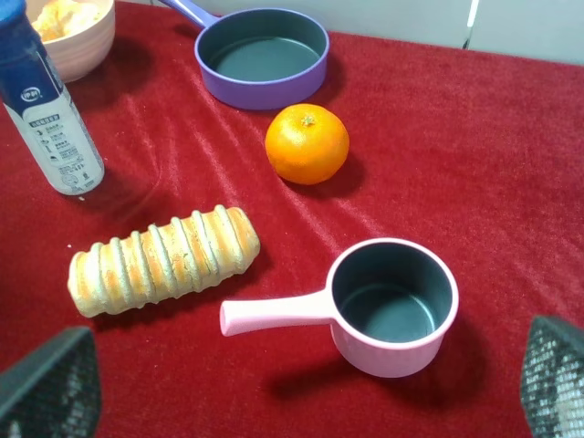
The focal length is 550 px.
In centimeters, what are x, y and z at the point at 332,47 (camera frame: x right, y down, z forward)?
(5.0, -20.3, 64.2)

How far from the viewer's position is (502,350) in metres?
0.392

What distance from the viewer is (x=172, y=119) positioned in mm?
572

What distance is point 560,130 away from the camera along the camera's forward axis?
54.0 cm

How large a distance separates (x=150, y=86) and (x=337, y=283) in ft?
1.165

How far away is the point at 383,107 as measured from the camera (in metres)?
0.571

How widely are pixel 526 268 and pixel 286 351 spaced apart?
0.662ft

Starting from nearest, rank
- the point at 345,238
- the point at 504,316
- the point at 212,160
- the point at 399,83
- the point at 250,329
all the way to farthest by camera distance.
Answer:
the point at 250,329 → the point at 504,316 → the point at 345,238 → the point at 212,160 → the point at 399,83

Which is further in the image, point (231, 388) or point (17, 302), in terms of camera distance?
point (17, 302)

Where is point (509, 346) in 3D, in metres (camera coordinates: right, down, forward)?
(0.156, 0.088, 0.394)

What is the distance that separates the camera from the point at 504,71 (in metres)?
0.605

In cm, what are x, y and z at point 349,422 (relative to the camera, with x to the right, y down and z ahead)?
(3.8, 13.0, 36.0)

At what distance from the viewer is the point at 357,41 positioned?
65.1 cm

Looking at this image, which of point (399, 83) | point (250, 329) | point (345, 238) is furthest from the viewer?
point (399, 83)

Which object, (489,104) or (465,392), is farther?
(489,104)

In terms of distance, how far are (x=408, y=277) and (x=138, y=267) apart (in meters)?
0.197

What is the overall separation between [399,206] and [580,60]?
309mm

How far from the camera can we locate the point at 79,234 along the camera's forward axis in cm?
47.2

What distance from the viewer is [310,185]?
0.502 meters

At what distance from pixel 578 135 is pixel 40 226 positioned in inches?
19.84

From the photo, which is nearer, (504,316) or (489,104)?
(504,316)

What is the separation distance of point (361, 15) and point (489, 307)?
0.392m

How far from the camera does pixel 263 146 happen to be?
0.538m
